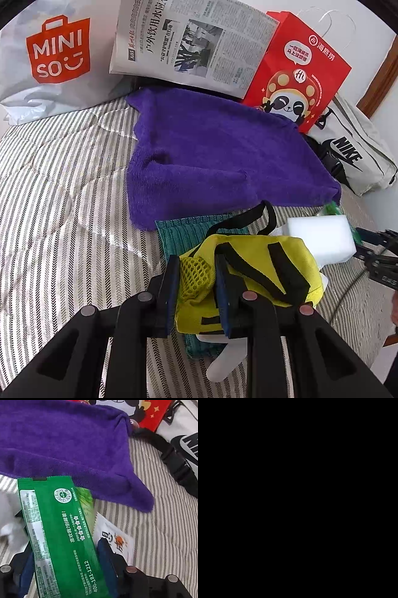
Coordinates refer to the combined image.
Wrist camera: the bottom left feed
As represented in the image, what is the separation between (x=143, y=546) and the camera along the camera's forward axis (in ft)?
0.557

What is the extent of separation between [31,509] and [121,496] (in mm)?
112

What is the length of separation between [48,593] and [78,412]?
1.061 feet

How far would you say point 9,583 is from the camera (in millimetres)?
59

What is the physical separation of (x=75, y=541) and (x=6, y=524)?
59 millimetres

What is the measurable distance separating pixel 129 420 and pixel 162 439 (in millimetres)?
91

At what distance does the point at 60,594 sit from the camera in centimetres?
8.6

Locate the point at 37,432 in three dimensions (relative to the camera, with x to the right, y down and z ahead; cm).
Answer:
(-10.4, -12.1, 22.3)

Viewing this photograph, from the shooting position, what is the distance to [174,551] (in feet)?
0.589

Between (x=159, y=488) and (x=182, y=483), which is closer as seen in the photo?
(x=159, y=488)

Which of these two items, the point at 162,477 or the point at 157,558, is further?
the point at 162,477

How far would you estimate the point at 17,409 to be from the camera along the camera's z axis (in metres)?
0.247

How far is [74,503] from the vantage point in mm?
130

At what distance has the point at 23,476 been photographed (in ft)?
0.537

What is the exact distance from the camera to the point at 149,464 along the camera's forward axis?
26.7cm

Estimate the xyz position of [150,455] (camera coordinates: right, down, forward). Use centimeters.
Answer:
(11.4, -9.1, 28.7)

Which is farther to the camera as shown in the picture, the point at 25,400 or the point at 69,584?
the point at 25,400
